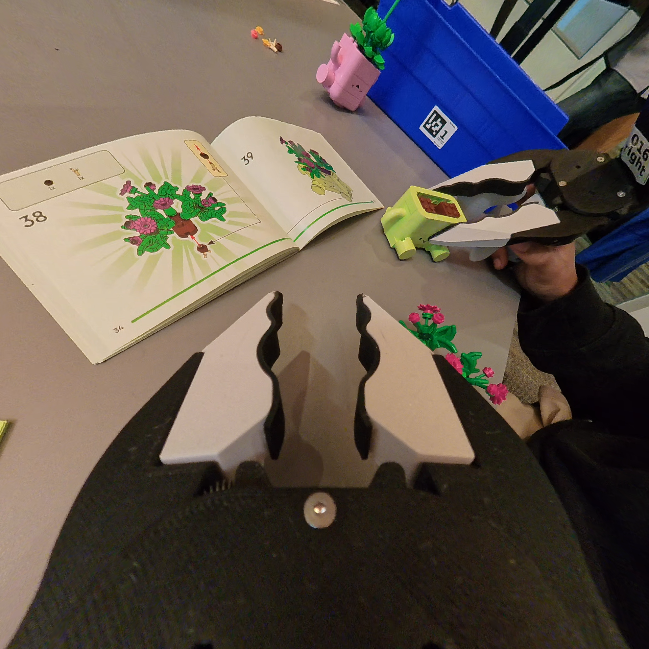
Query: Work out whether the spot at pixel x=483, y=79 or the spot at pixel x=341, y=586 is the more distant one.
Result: the spot at pixel x=483, y=79
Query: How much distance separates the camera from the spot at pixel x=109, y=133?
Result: roughly 173 millimetres
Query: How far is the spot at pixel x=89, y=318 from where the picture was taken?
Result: roughly 126 millimetres
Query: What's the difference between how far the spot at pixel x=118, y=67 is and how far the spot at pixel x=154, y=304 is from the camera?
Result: roughly 61 millimetres
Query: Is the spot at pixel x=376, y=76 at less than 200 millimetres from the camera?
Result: no
